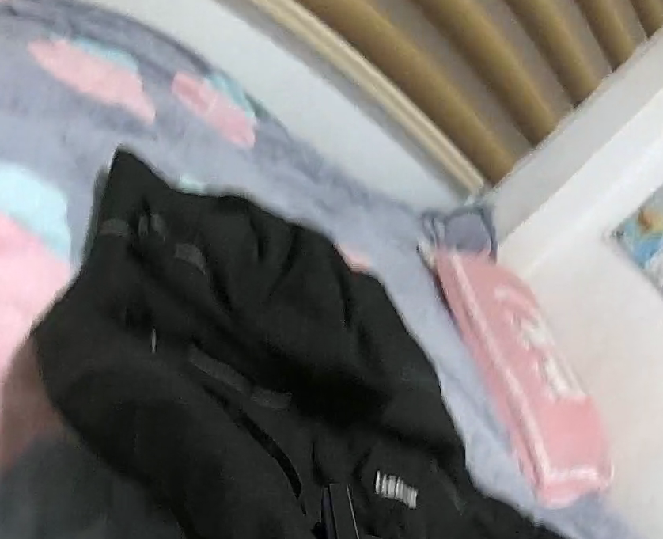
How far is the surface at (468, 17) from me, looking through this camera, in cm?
I'd estimate 110.7 centimeters.

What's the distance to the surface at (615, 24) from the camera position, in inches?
Close to 46.1 inches.

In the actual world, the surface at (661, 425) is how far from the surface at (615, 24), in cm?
About 114.0 centimeters apart.

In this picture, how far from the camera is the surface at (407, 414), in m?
Roughly 0.480 meters from the viewpoint.

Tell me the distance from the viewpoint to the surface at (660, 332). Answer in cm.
110.2 centimeters, roughly.

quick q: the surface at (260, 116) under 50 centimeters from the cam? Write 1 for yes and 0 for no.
0

